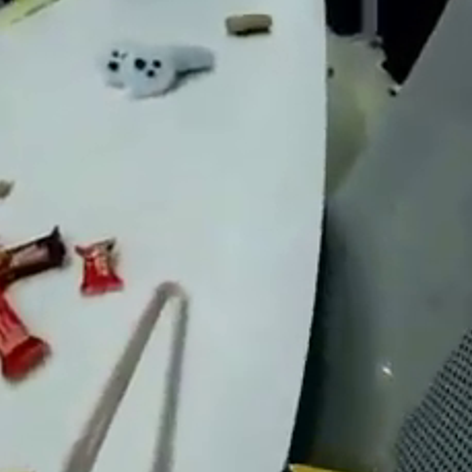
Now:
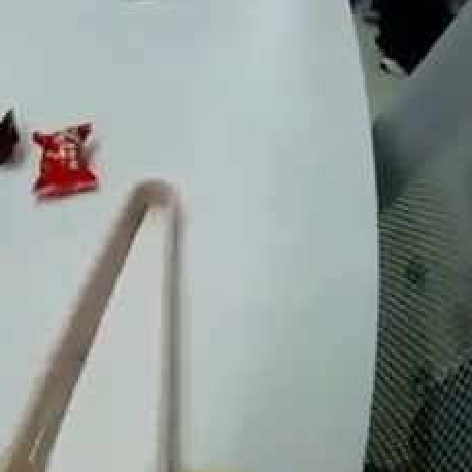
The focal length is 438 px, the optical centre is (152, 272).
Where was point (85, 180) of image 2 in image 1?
[114, 282]
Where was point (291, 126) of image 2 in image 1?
[259, 223]
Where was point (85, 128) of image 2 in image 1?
[111, 243]
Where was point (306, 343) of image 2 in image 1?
[254, 384]
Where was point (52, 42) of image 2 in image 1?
[79, 150]
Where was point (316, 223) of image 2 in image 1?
[269, 302]
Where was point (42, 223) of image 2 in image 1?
[88, 314]
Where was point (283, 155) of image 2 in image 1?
[251, 250]
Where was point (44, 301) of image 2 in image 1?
[93, 366]
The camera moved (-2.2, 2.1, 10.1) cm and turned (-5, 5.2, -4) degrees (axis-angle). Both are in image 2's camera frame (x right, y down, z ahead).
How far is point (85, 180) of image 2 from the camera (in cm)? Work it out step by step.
Same point in image 1: (114, 282)
Lens distortion: small
Corrected for the turn = (114, 282) rotated by (5, -5.2, 4) degrees = (74, 240)
Disparity in y = 240 − 180 = 60 px
Pixels from centre = 240 − 272 = -32 px
Depth = (focal length × move down − pixels from centre × move ahead) / disparity = (438 × 2.1 − (-32) × 10.1) / 60 = (919.8 − (-323.2)) / 60 = 1243 / 60 = 20.7 cm
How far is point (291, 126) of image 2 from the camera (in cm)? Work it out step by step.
Same point in image 1: (259, 223)
Lens distortion: too large to triangulate
Depth ≈ 22.8 cm
